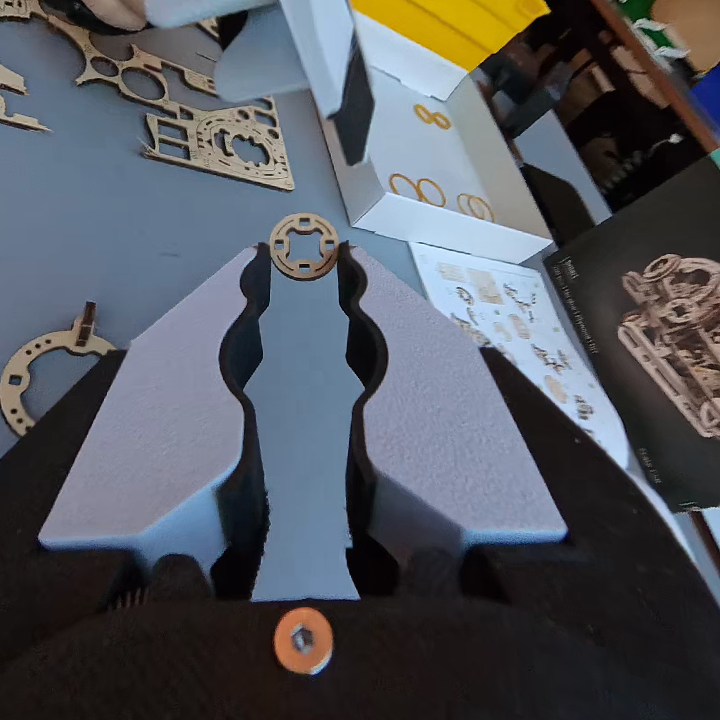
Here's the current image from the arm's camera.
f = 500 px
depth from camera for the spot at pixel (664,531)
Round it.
7 cm
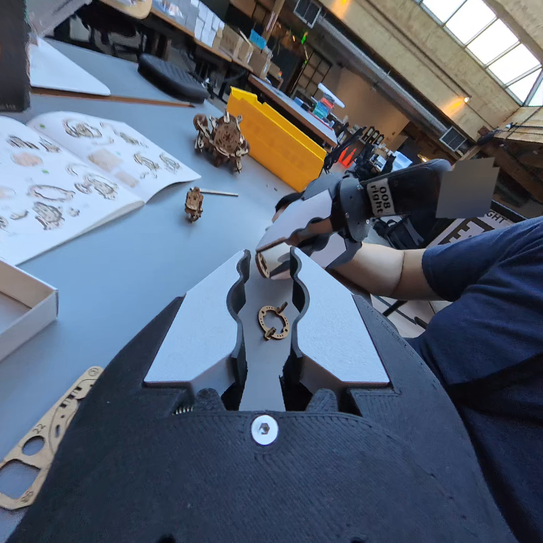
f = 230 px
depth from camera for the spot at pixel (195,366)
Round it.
7 cm
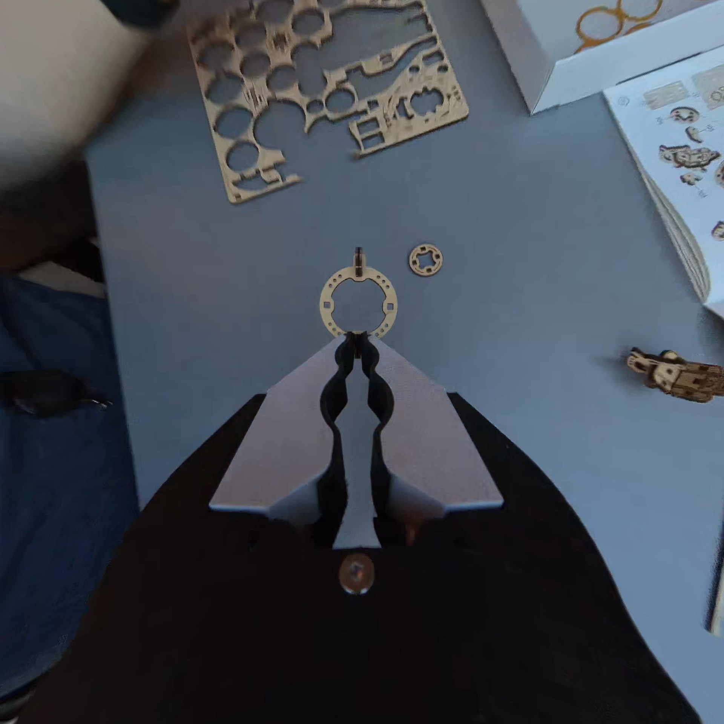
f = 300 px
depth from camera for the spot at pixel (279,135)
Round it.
23 cm
